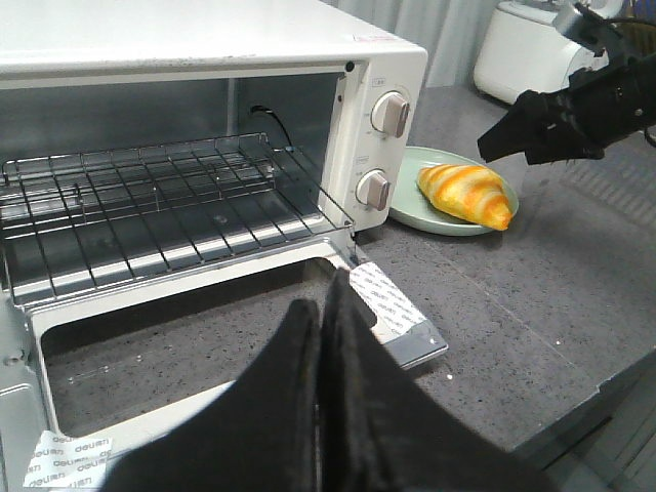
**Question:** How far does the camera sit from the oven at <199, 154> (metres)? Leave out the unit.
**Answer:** 0.566

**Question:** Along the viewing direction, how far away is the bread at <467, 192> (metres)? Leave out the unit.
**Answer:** 0.541

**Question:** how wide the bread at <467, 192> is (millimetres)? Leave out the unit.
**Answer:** 60

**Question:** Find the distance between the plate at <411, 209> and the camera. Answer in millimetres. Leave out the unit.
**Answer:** 585

